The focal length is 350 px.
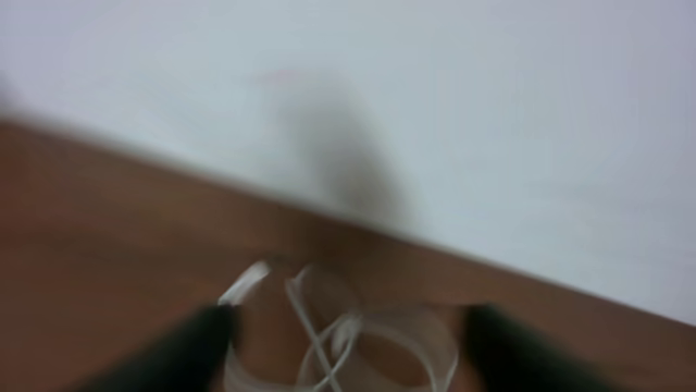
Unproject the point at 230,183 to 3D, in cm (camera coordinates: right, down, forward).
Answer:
(-14.5, -1.6, 42.6)

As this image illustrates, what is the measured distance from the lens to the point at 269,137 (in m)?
0.361

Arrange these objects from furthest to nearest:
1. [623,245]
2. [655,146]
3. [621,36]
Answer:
[623,245], [655,146], [621,36]

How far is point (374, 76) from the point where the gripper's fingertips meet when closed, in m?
0.222

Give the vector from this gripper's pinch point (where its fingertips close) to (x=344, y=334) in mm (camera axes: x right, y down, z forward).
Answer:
(-5, 102, 251)

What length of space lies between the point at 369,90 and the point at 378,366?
25.2 cm

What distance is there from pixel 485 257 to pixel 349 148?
21.0 centimetres

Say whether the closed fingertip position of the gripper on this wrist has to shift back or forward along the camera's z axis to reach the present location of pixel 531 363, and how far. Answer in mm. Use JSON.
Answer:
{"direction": "back", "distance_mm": 31}

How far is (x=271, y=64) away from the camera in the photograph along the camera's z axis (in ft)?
0.962

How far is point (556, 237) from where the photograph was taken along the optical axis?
357mm

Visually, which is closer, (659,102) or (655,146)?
(659,102)

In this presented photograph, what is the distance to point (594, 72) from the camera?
0.230m

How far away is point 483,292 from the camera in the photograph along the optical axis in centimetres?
39.7

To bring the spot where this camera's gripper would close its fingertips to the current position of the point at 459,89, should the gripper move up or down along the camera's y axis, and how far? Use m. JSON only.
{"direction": "up", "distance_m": 0.114}

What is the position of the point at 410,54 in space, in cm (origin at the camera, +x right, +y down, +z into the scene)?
(4.3, -10.2, 25.5)

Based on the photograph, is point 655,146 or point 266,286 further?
point 266,286

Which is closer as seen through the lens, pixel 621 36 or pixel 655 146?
pixel 621 36

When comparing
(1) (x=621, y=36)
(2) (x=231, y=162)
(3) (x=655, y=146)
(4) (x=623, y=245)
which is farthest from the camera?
(2) (x=231, y=162)

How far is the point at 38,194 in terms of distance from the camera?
0.378m

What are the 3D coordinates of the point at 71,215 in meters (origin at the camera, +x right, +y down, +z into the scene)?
(-0.296, 0.020, 0.371)

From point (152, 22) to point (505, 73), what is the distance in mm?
285

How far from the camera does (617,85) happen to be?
0.233m

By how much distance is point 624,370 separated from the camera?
1.218 feet

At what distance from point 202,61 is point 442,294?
33.3 centimetres

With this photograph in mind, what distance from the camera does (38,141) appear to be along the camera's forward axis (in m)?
0.417

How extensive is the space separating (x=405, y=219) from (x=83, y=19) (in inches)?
14.31

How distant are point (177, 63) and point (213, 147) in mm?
103
